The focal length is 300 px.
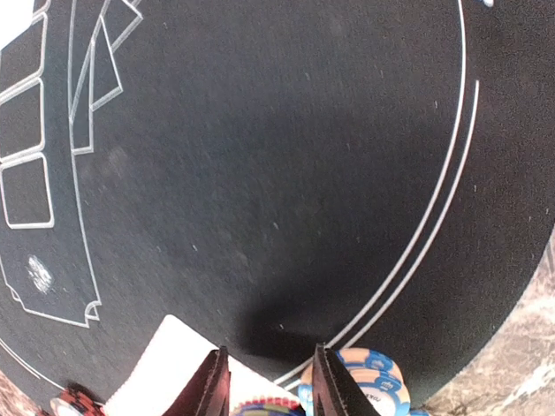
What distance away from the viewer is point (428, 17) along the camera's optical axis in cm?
7.5

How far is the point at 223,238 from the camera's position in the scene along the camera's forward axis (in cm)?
9.7

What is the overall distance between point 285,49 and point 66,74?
0.092 metres

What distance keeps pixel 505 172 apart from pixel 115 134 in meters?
0.135

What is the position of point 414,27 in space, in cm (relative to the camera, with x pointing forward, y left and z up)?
(7.6, -4.3, 5.6)

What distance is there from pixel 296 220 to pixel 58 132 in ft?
0.344

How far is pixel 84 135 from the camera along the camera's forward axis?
100 millimetres

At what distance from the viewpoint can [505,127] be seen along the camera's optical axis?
76mm

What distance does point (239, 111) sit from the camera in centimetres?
9.0

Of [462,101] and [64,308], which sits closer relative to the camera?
[462,101]

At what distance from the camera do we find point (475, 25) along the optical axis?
7.2 cm

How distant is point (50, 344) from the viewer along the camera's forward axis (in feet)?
0.414

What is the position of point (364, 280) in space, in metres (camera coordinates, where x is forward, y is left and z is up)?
(0.092, -0.028, -0.023)

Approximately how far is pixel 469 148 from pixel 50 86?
164 millimetres

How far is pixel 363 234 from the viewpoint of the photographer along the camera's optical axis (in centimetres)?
9.0

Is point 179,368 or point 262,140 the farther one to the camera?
point 179,368

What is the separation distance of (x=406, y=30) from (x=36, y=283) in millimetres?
195

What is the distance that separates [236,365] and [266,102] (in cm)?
9.4

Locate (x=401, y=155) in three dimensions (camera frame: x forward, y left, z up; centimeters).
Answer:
(8.4, -3.7, 1.6)

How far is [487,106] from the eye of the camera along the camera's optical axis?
0.250ft

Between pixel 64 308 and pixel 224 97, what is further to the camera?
pixel 64 308
